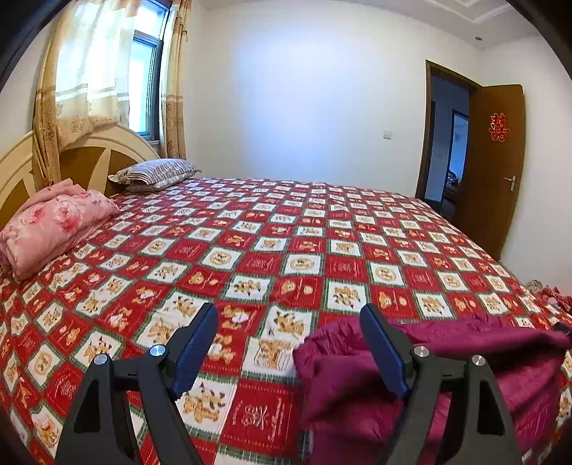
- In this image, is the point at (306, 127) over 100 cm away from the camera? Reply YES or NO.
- YES
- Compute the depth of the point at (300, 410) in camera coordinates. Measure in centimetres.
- 20.8 cm
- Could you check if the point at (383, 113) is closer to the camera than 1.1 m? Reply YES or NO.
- NO
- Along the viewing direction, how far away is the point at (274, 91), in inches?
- 71.6 in
